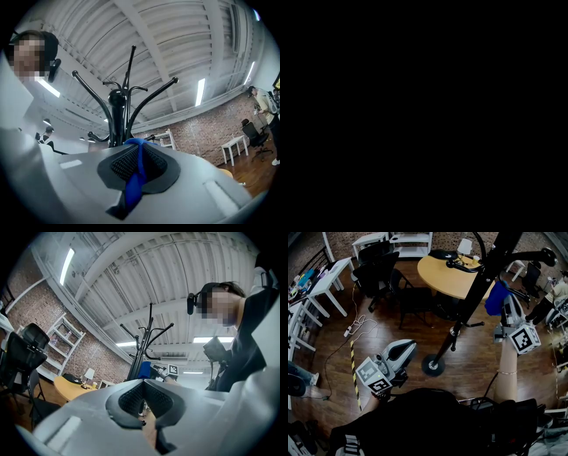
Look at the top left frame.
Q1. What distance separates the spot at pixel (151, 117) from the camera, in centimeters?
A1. about 364.9 cm

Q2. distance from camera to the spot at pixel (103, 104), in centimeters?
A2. about 16.8 cm

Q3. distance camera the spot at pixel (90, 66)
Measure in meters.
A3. about 1.218 m

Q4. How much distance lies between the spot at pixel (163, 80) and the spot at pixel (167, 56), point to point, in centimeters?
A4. about 56.7 cm

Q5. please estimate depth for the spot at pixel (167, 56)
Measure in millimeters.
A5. about 1218 mm

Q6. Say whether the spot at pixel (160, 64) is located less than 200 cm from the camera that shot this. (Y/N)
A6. Y

